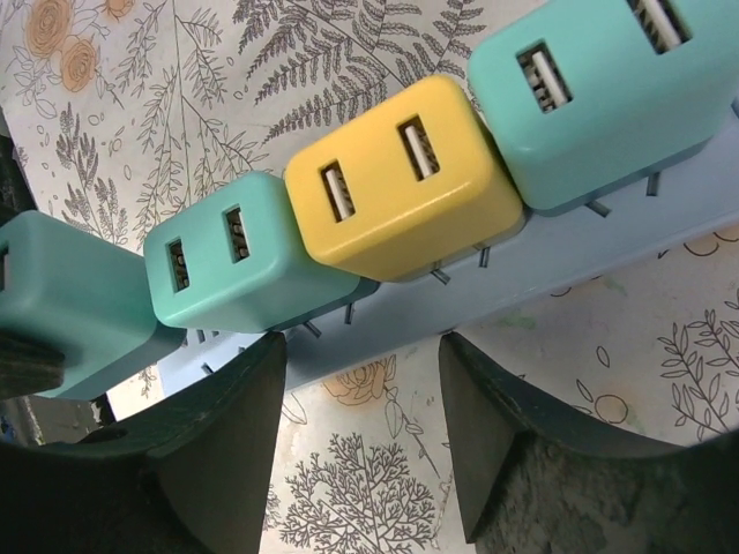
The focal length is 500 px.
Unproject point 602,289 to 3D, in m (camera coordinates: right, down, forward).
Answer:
(0.067, 0.003, 0.143)

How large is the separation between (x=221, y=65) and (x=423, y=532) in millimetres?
197

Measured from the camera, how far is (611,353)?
0.141m

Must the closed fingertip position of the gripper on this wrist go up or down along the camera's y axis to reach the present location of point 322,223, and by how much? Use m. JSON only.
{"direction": "up", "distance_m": 0.031}

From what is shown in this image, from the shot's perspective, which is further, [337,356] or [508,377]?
[337,356]

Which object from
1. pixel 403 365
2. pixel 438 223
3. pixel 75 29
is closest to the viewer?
pixel 438 223

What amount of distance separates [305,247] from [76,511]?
65 millimetres

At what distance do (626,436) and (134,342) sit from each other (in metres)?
0.109

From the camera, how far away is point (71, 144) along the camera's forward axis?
9.83 inches

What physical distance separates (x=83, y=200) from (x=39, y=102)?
7.1cm

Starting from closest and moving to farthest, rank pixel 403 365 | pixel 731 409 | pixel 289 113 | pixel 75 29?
pixel 731 409 → pixel 403 365 → pixel 289 113 → pixel 75 29

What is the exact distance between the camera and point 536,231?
12.5 cm

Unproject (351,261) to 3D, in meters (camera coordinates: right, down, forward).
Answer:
(-0.004, -0.003, 0.100)

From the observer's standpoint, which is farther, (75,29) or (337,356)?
(75,29)

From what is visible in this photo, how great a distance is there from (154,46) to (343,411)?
0.187 meters

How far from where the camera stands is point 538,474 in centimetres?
6.4

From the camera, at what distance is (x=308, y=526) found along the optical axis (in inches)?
6.89

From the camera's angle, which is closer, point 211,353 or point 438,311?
point 438,311

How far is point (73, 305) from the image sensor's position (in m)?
0.105

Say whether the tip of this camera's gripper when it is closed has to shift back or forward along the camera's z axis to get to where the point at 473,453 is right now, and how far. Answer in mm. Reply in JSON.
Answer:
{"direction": "back", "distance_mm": 49}

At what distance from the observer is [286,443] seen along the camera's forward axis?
182mm

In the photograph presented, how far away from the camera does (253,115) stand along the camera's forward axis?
20.2 cm

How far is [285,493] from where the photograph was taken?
0.180m

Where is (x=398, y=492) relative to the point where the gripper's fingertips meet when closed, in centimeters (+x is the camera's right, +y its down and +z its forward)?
(1.2, 5.1, 1.3)

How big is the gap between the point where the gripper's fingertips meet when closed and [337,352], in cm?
0.8

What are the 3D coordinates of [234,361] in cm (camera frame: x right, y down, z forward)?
(-3.1, 2.0, 11.5)
